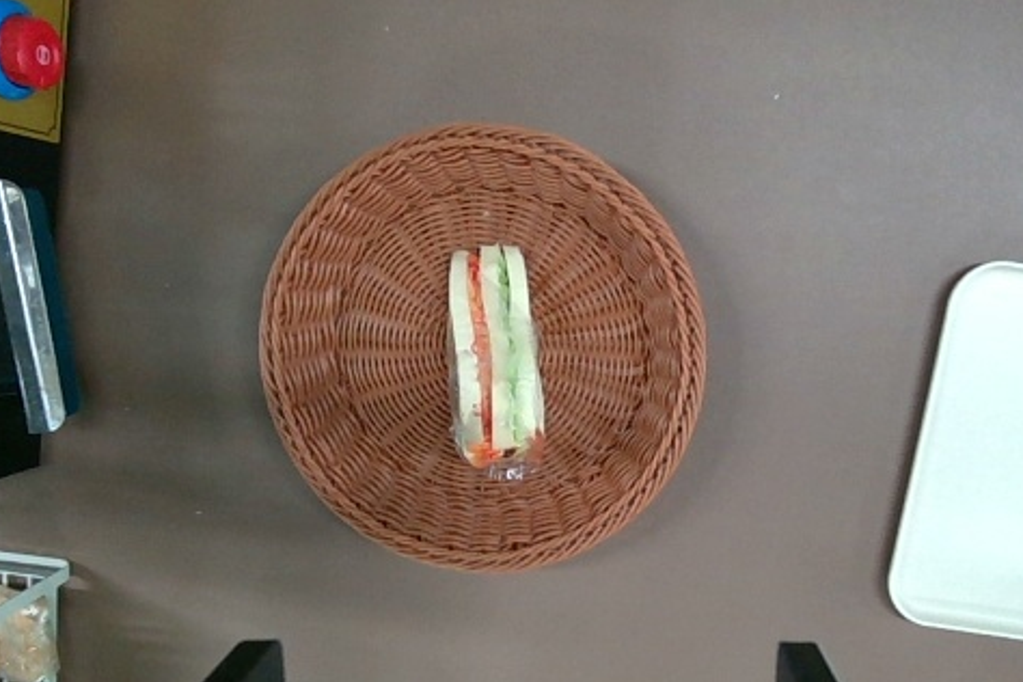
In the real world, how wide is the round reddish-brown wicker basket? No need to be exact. 29 cm
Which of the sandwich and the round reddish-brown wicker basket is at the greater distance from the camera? the round reddish-brown wicker basket
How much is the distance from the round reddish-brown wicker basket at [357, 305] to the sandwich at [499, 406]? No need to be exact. 16 cm
